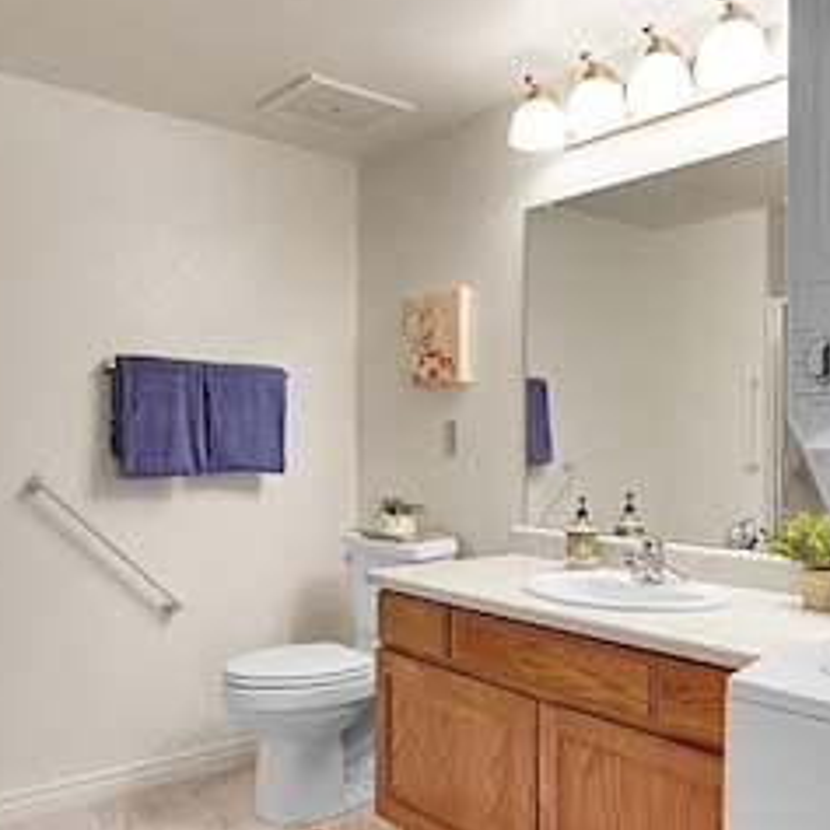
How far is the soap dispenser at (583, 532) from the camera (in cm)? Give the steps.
Edge pixels: (581, 496), (581, 568)
Physical size ≈ 20.7 cm
Size in pixels = 568 - 496 = 72 px
Focal length ≈ 900 px
Depth = focal length * physical size / size in pixels = 900 * 20.7 / 72 = 258.8 cm
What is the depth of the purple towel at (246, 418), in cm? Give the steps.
Edge pixels: (245, 363), (245, 473)
Physical size ≈ 38.5 cm
Size in pixels = 473 - 363 = 110 px
Depth = focal length * physical size / size in pixels = 900 * 38.5 / 110 = 315.0 cm
